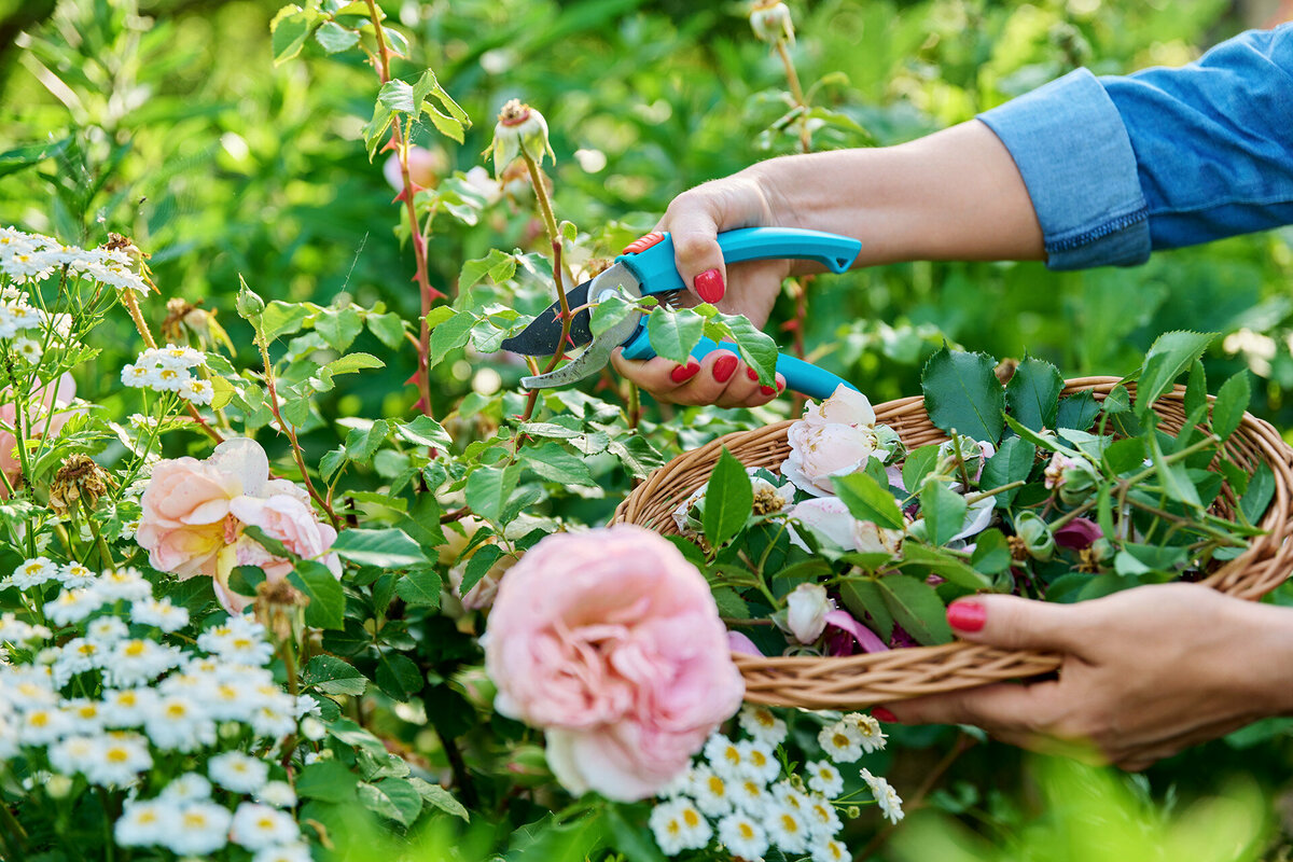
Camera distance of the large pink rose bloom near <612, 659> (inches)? 20.6 in from the camera.
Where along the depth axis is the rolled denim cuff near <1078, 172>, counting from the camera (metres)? Roughly 0.841 m from the viewpoint.
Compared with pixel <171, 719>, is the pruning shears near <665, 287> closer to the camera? no
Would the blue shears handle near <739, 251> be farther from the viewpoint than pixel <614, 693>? yes
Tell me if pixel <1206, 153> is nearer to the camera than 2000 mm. yes
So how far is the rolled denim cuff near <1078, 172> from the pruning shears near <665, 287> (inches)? About 11.3 in.
